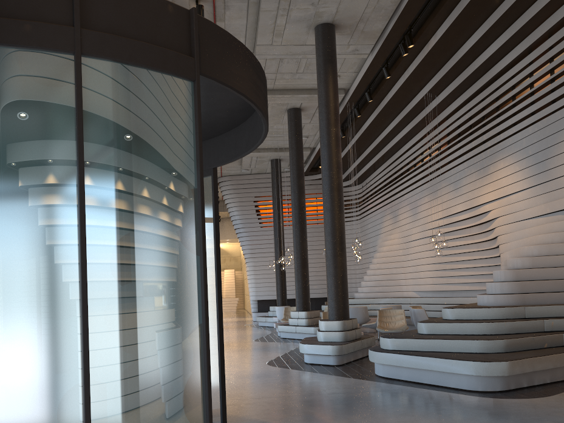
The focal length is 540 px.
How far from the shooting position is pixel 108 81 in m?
2.56

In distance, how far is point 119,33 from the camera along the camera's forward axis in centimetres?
263

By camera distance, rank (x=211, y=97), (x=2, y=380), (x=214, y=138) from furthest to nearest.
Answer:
1. (x=214, y=138)
2. (x=211, y=97)
3. (x=2, y=380)

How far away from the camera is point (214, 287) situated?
497cm

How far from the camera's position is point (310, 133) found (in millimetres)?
17183

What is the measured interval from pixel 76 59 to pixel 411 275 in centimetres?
1406

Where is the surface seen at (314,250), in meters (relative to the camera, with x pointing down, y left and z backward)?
(1.61, -1.35, -22.07)

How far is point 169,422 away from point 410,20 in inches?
358

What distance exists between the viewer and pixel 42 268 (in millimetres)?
2286

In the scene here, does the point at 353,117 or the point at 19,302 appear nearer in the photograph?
the point at 19,302

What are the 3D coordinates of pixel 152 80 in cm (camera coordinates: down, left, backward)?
(-64, 64, -269)

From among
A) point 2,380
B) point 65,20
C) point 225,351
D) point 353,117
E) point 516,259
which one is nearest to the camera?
point 2,380

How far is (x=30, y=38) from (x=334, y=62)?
801 centimetres

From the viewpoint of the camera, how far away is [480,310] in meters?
7.52

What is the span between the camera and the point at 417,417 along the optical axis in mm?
5005

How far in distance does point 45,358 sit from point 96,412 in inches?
12.9

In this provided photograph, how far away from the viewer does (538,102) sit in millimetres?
9328

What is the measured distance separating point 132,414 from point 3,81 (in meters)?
1.58

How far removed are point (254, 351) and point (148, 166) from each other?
9.13 m

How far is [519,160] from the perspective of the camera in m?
9.93

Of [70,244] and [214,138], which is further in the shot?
[214,138]

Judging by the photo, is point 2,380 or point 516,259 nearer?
point 2,380

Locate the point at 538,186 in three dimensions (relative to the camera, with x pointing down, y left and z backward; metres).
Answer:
(-0.42, -4.36, -9.33)
